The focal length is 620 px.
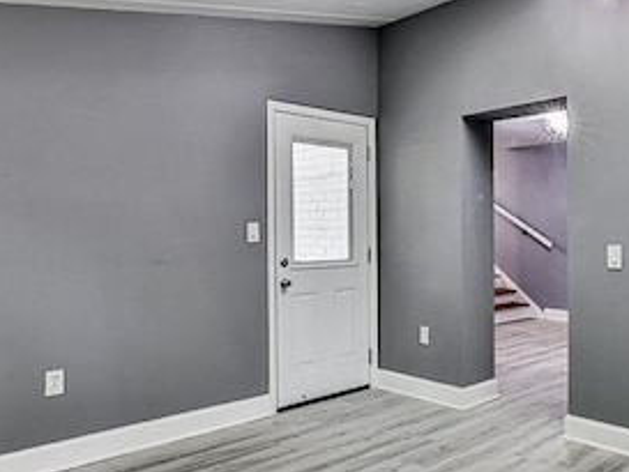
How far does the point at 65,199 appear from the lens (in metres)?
3.65

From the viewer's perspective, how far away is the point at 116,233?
378 cm

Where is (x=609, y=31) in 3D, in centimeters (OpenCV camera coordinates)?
(164, -114, 316)

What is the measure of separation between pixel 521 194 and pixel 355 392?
523 cm

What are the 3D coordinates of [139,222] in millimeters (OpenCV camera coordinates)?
(-959, -80, 3851)

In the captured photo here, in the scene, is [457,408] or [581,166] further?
[457,408]

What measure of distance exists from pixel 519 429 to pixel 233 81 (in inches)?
112

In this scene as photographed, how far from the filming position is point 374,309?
188 inches

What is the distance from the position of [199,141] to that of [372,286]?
1671 millimetres

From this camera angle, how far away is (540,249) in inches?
330

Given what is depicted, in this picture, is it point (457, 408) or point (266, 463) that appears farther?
point (457, 408)

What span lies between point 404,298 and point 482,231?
31.5 inches

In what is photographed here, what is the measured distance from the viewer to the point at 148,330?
388cm

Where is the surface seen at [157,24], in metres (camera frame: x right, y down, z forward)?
(-0.87, -1.25, 3.90)

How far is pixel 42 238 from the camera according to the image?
359 centimetres

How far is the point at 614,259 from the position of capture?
3.16 meters

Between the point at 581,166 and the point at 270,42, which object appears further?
the point at 270,42

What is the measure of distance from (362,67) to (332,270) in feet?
5.12

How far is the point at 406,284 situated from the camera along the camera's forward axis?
454 cm

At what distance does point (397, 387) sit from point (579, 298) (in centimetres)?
174

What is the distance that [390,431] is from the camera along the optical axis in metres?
3.76
